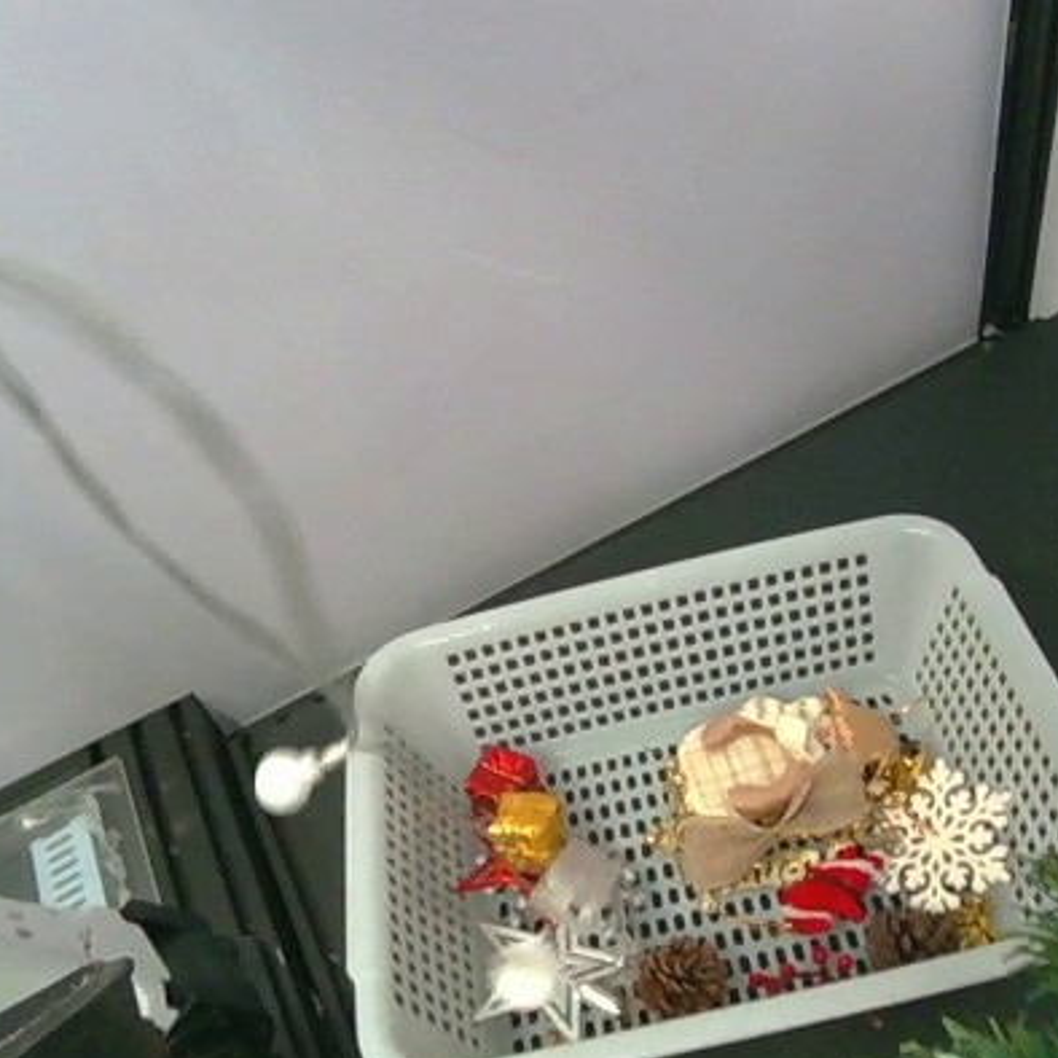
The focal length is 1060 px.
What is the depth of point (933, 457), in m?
0.776
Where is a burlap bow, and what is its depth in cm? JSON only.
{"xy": [718, 847], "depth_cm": 57.5}
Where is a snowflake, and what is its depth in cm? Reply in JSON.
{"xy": [946, 852], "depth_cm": 54.3}
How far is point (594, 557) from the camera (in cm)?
78.9
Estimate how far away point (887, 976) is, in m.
0.435
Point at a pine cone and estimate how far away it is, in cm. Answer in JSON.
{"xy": [683, 978], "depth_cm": 51.2}
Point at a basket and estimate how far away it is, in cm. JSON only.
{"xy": [586, 678], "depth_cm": 62.7}
